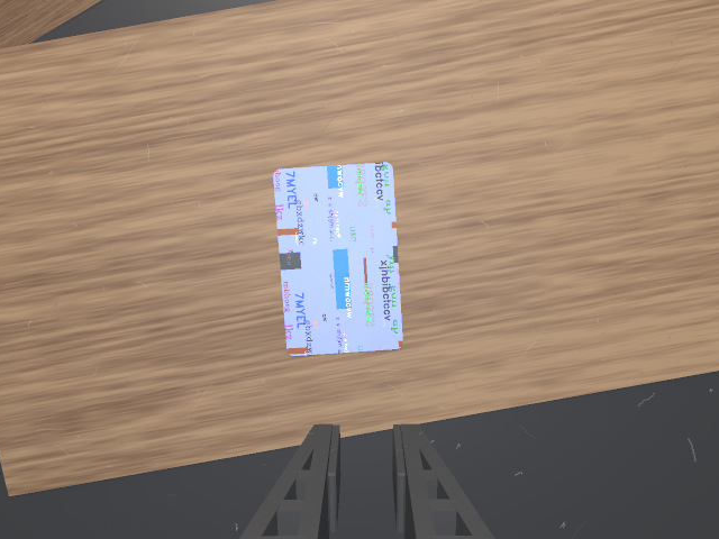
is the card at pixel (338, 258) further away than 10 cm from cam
Yes

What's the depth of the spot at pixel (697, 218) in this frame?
About 27.9 cm

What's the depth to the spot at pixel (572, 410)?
About 28.9 cm

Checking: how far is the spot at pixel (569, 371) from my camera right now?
About 28.6 cm

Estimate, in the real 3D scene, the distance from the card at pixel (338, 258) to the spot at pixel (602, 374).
About 13.6 cm

